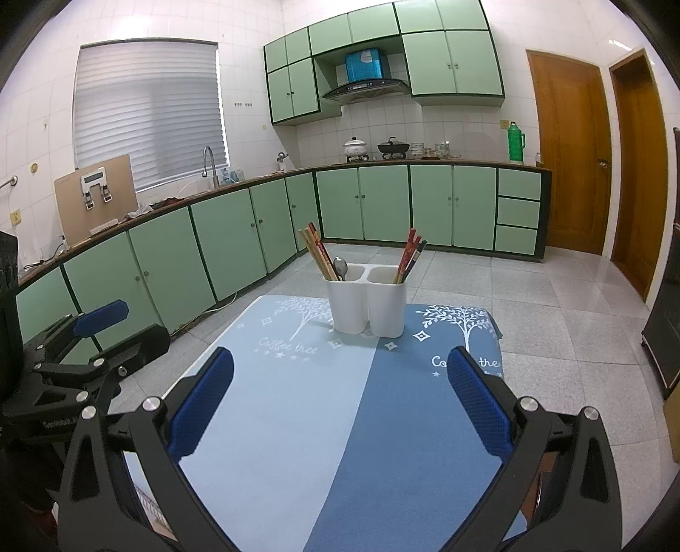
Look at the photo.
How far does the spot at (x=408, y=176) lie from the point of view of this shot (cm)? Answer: The camera is 199.9 cm from the spot at (x=408, y=176).
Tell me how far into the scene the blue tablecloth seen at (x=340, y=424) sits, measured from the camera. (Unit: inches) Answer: That's 13.0 in.
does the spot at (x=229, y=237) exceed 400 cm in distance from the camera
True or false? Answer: False
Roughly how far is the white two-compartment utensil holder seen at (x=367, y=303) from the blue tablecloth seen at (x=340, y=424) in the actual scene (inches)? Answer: Close to 8.8 in.
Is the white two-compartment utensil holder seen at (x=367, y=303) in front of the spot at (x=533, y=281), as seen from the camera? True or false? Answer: True
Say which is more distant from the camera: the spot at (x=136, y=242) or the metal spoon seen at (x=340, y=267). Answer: I think the spot at (x=136, y=242).
